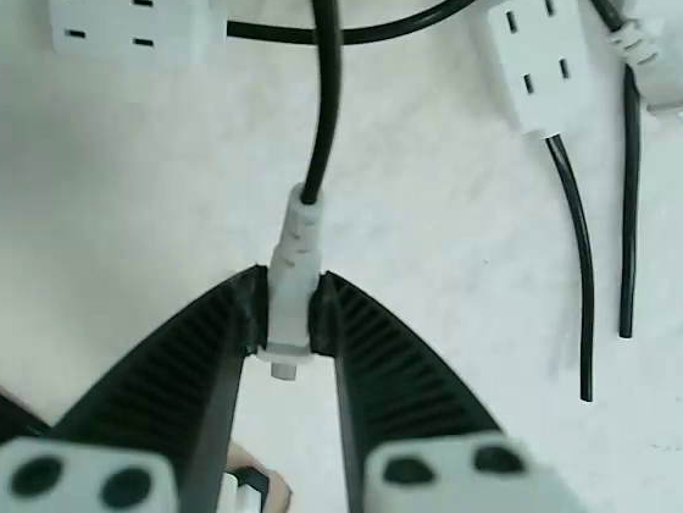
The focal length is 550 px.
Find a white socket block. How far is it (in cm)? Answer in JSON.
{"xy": [128, 16], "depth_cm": 18.9}
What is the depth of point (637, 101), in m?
0.203
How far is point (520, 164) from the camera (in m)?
0.216
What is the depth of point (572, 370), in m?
0.257
